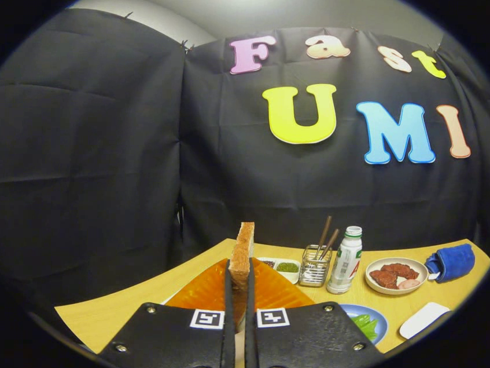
- sensor-to-white bottle seen at (346, 261) distance (cm): 34.3
- sensor-to-point at (374, 232) distance (cm): 60.9
- sensor-to-point at (120, 179) distance (cm): 63.3
